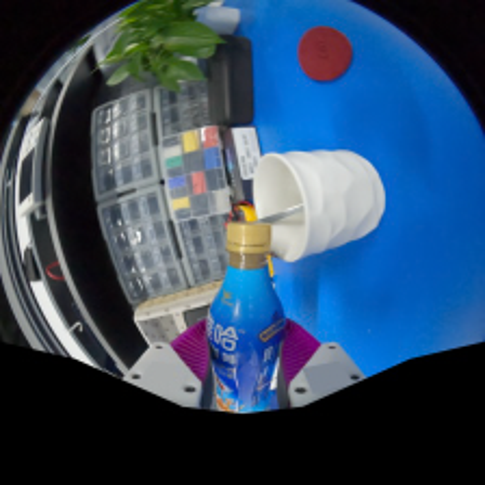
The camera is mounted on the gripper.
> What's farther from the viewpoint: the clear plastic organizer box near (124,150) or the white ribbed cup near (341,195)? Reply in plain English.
The clear plastic organizer box is the farther one.
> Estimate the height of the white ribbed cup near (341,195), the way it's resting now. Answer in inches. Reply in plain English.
It's 3.6 in tall.
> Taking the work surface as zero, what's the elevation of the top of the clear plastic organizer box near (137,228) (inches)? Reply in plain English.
It reaches 14.4 in.
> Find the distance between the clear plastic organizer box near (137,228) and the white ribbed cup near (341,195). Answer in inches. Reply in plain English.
Roughly 17.2 in in a straight line.
